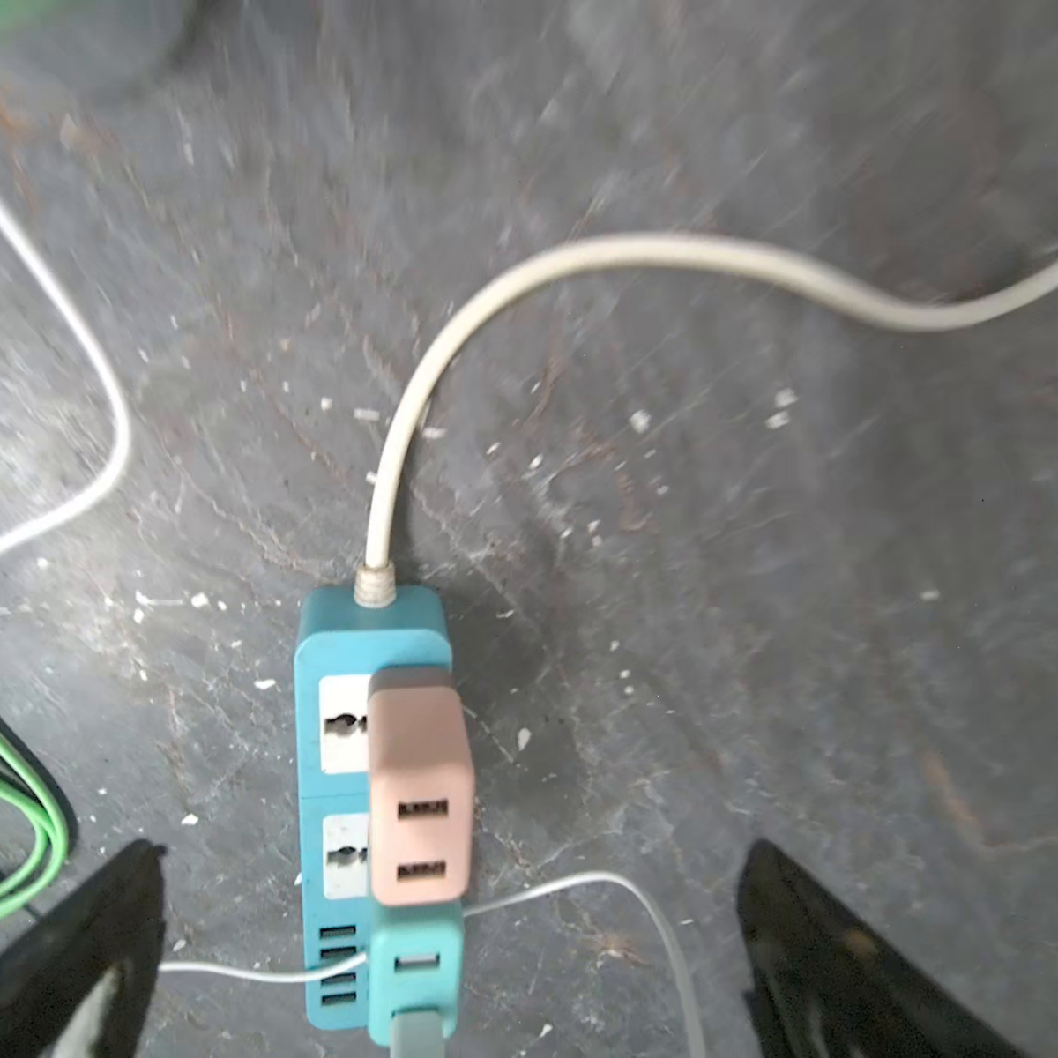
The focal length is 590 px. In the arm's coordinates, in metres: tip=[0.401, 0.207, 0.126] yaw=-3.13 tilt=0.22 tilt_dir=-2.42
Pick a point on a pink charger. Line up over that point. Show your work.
Pink charger: pixel (418, 789)
Where the gripper would land: (408, 571)
Gap right in the image ≈ -0.004 m
Gap up in the image ≈ -0.023 m
Image right, in the arm's axes = (cos(yaw), sin(yaw)) = (cos(-3.13), sin(-3.13)) = (-1.000, -0.012)
Image up, in the arm's axes = (-sin(yaw), cos(yaw)) = (0.012, -1.000)
Move = gap right · image right + gap up · image up = -0.004 · (-1.000, -0.012) + (-0.023) · (0.012, -1.000) = (0.004, 0.023) m
Target = tip + move = (0.401, 0.207) + (0.004, 0.023) = (0.405, 0.230) m
Length of the move = √(0.004² + 0.023²) = 0.023 m
Lined up before moving (within 0.02 m)? 0.023 ≥ 0.02, so no
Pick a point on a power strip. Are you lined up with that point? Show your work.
Power strip: pixel (370, 622)
Where the gripper would land: (408, 571)
Gap right in the image ≈ -0.014 m
Gap up in the image ≈ -0.005 m
Image right, in the arm's axes = (cos(yaw), sin(yaw)) = (cos(-3.13), sin(-3.13)) = (-1.000, -0.012)
Image up, in the arm's axes = (-sin(yaw), cos(yaw)) = (0.012, -1.000)
Move = gap right · image right + gap up · image up = -0.014 · (-1.000, -0.012) + (-0.005) · (0.012, -1.000) = (0.014, 0.005) m
Target = tip + move = (0.401, 0.207) + (0.014, 0.005) = (0.415, 0.212) m
Length of the move = √(0.014² + 0.005²) = 0.015 m
Lined up (within 0.02 m)? 0.015 < 0.02, so yes
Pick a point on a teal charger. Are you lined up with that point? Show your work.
Teal charger: pixel (414, 972)
Where the gripper would land: (408, 571)
Gap right in the image ≈ -0.006 m
Gap up in the image ≈ -0.079 m
Image right, in the arm's axes = (cos(yaw), sin(yaw)) = (cos(-3.13), sin(-3.13)) = (-1.000, -0.012)
Image up, in the arm's axes = (-sin(yaw), cos(yaw)) = (0.012, -1.000)
Move = gap right · image right + gap up · image up = -0.006 · (-1.000, -0.012) + (-0.079) · (0.012, -1.000) = (0.005, 0.079) m
Target = tip + move = (0.401, 0.207) + (0.005, 0.079) = (0.406, 0.286) m
Length of the move = √(0.005² + 0.079²) = 0.079 m
Lined up (within 0.02 m)? 0.079 ≥ 0.02, so no
